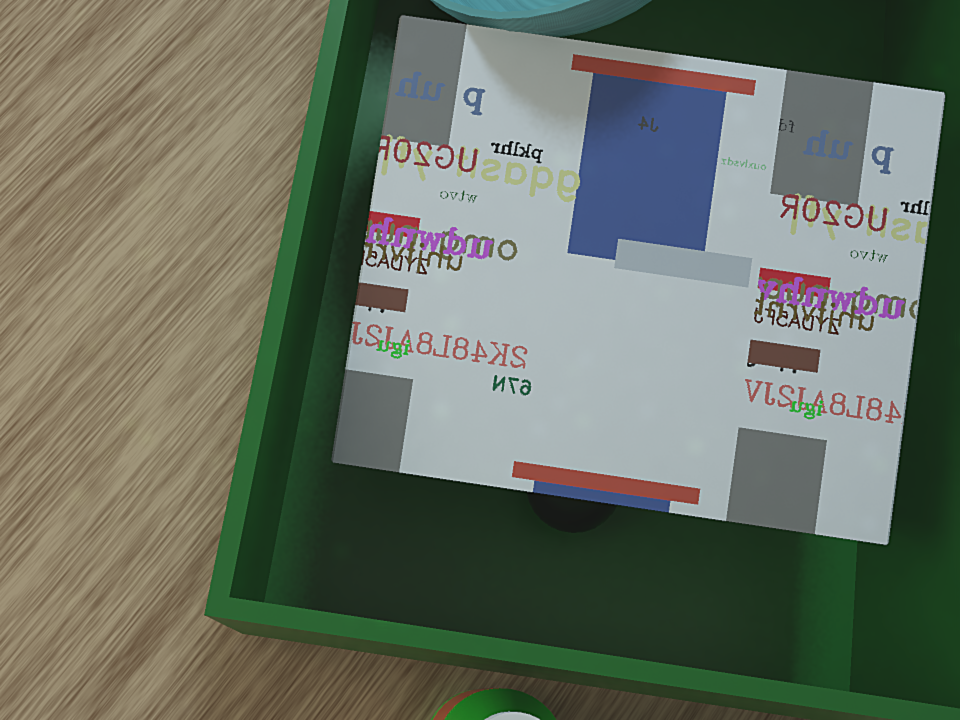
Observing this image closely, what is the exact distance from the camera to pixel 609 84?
0.425m

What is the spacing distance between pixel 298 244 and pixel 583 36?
0.758 feet

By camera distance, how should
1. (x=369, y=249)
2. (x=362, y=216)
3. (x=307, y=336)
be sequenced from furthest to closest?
(x=362, y=216) > (x=307, y=336) > (x=369, y=249)

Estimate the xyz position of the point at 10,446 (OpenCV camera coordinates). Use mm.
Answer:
(-196, 36, 497)

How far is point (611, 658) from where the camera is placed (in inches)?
14.87

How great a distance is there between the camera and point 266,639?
0.485m

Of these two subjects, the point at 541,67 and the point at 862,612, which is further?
the point at 862,612

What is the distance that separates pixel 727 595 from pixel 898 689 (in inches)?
3.12

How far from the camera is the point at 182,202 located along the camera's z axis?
0.533 metres

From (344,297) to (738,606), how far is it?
8.50 inches

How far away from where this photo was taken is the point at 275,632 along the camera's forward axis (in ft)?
1.382

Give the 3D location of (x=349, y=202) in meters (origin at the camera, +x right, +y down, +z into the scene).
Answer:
(-0.059, -0.071, 0.537)

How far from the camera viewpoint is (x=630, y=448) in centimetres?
41.7

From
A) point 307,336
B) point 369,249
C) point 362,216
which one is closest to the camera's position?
point 369,249

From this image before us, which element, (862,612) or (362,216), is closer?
(862,612)

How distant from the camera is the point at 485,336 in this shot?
0.420 metres

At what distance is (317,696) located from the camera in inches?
18.94

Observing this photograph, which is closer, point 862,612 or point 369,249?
point 369,249

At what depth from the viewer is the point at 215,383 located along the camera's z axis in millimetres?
512

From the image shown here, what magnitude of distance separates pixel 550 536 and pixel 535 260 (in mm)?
138

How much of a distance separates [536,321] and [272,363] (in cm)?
9.4

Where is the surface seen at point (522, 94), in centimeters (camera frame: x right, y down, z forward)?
(1.5, -9.5, 42.5)

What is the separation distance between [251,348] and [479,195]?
147mm
